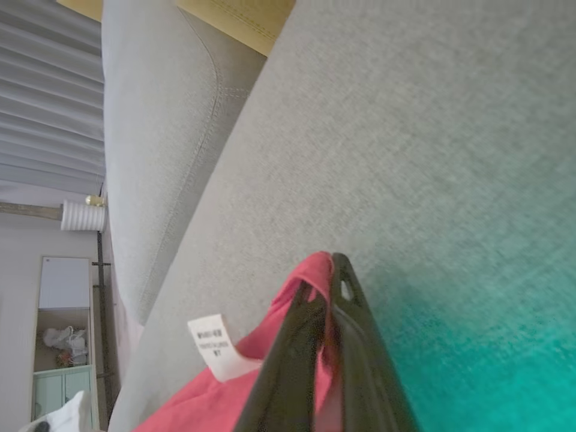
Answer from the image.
Could you estimate how far point (504, 297) is from the camera (mm)?
Answer:
73 millimetres.
How far would I have to move to get from point (5, 233) to point (56, 156) in a straight line (mm)?
Answer:
953 millimetres.
What's the camera's distance to point (263, 191) (mm)?
Answer:
184 millimetres.
What's the distance from my viewpoint to point (5, 233) (mm)?
Answer:
2915 millimetres.
i need the depth for point (387, 284)
[mm]
Answer:
102 millimetres.
